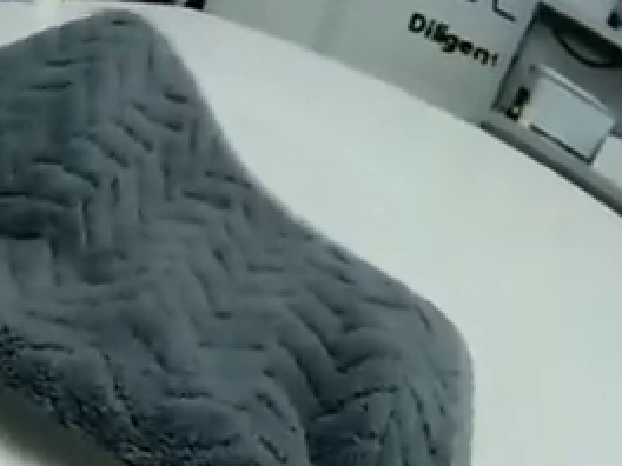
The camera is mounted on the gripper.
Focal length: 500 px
1. Check: the spot at pixel (368, 187) nearer than 21 cm to camera?
No.
2. Check: the spot at pixel (507, 107) nearer than 400 cm to camera?
Yes.
3. Check: the spot at pixel (121, 415) nearer than 19 cm to camera?
Yes.
4. Check: the spot at pixel (335, 201) nearer than 10 cm to camera?
No.
5. Check: the spot at pixel (620, 163) nearer than 260 cm to camera?
Yes.
6. Check: the spot at pixel (503, 20) nearer than 420 cm to camera?
Yes.
7. From the camera's point of view, is the spot at pixel (536, 311) more than 60 cm away?
No.
